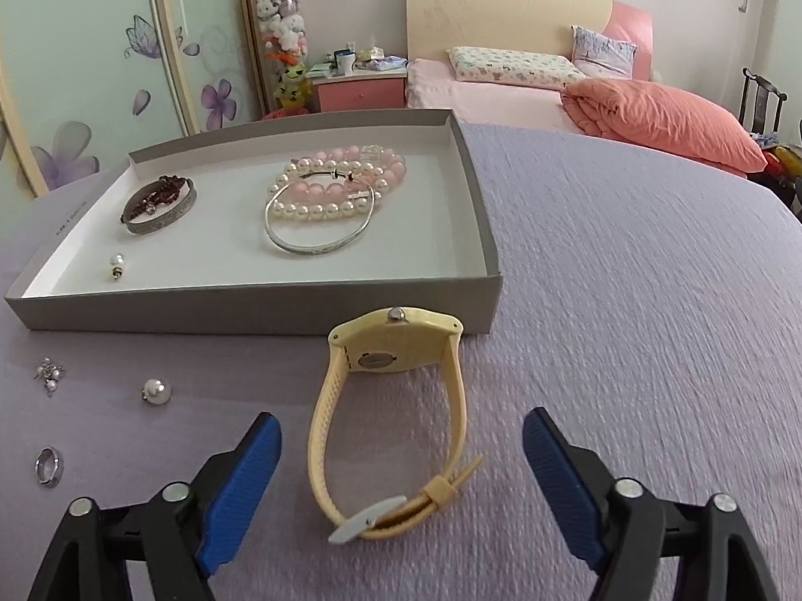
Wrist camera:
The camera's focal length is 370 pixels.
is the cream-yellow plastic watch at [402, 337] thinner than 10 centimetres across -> yes
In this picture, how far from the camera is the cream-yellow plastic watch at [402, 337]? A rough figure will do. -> The camera is 13 centimetres from the cream-yellow plastic watch at [402, 337].
